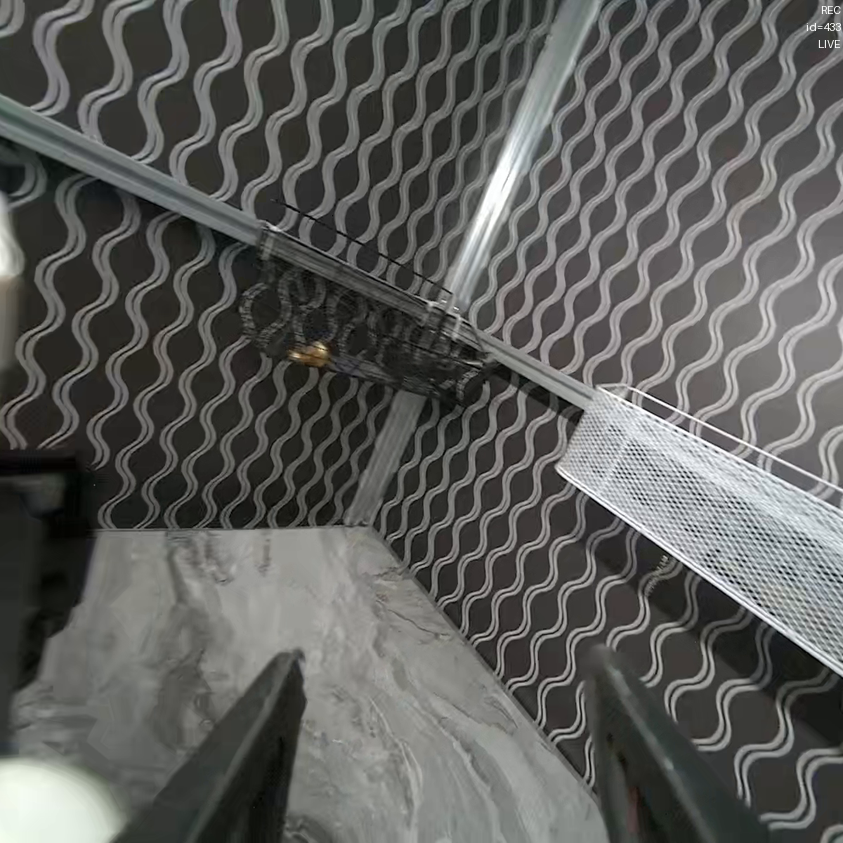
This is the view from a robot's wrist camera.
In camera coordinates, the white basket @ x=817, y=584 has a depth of 383 mm.
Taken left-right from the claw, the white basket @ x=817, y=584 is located 307 mm right.
